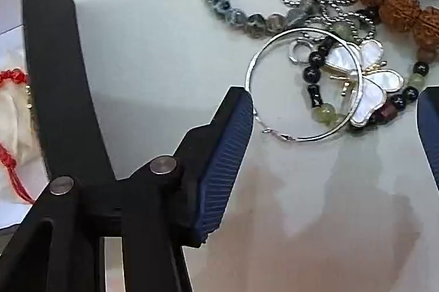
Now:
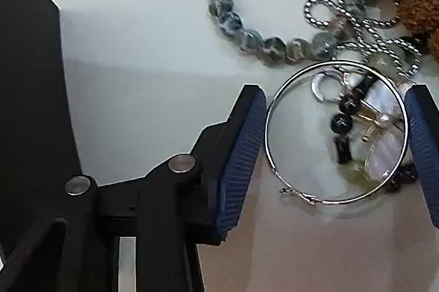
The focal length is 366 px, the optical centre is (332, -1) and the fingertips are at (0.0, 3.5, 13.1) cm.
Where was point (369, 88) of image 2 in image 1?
[331, 47]
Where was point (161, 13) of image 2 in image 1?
[162, 1]
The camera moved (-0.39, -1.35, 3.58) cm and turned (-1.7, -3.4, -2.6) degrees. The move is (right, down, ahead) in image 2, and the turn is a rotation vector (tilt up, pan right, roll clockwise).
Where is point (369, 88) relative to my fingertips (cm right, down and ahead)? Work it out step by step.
Same point in image 1: (331, 47)
Lens distortion: small
Without the rotation = (331, 47) rotated by (1.7, 3.4, 2.6) degrees = (351, 36)
Shift in y = 36 − 88 = -52 px
Pixels from centre = 36 − (-1) = 37 px
Depth = (focal length × move down − pixels from centre × move ahead) ÷ shift = (366 × (-1.35) − 37 × 3.58) ÷ (-52) = (-494.1 − 132.46) ÷ (-52) = -626.56 ÷ (-52) = 12.0 cm
Right of the camera = (x − centre x) × depth ÷ focal length = (369 − 332) × 12.0 ÷ 366 = 1.2 cm
Down from the camera = (y − centre y) × depth ÷ focal length = (88 − (-1)) × 12.0 ÷ 366 = 2.9 cm
From the fingertips = (right, down, depth) − fingertips = (1.2, 2.9, 12.0) − (0.0, 3.5, 13.1) = (1.2, -0.6, -1.1) cm
Is that point where the fingertips would close? yes
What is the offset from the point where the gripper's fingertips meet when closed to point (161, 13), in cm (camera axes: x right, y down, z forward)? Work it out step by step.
Same point in image 1: (162, 1)
Lens distortion: noticeable, but triangulation still works here
Without the rotation = (162, 1) rotated by (1.7, 3.4, 2.6) degrees = (188, -17)
Shift in y = -17 − 13 = -30 px
Pixels from centre = -17 − (-1) = -16 px
Depth = (focal length × move down − pixels from centre × move ahead) ÷ shift = (366 × (-1.35) − (-16) × 3.58) ÷ (-30) = (-494.1 − (-57.28)) ÷ (-30) = -436.82 ÷ (-30) = 14.6 cm
Right of the camera ≈ -7.4 cm
Down from the camera ≈ 0.6 cm
From the fingertips = (right, down, depth) − fingertips = (-7.4, 0.6, 14.6) − (0.0, 3.5, 13.1) = (-7.4, -2.9, 1.5) cm
Is that point where the fingertips would close? no
